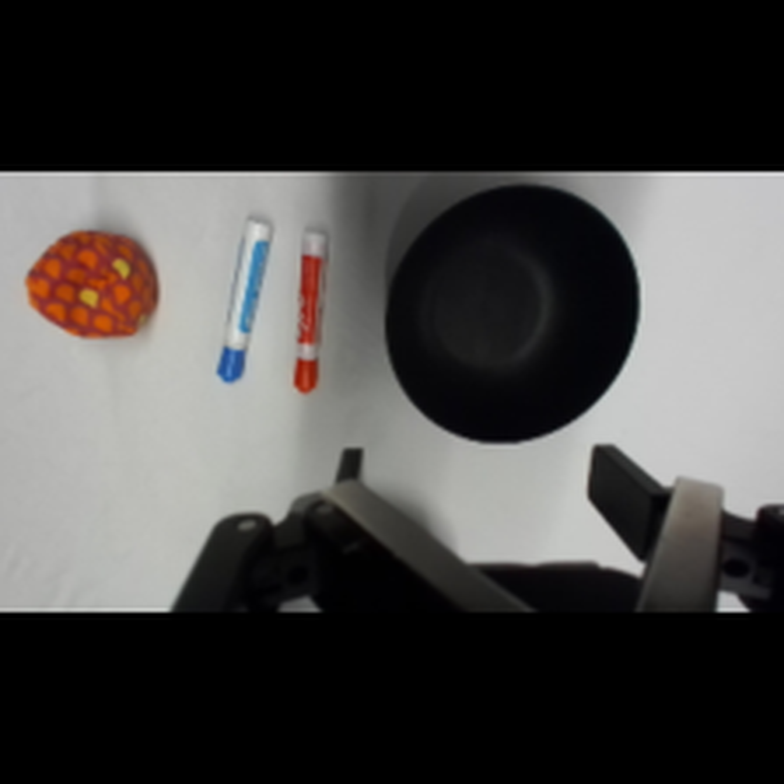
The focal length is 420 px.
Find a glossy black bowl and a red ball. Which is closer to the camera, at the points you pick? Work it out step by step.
Glossy black bowl: pixel (512, 313), depth ≈ 34.0 cm
Red ball: pixel (92, 285), depth ≈ 27.6 cm
Comparison: 27.6 < 34.0
Closer to the camera: red ball
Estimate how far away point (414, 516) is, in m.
0.399
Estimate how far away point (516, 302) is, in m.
0.338
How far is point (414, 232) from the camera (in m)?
0.318
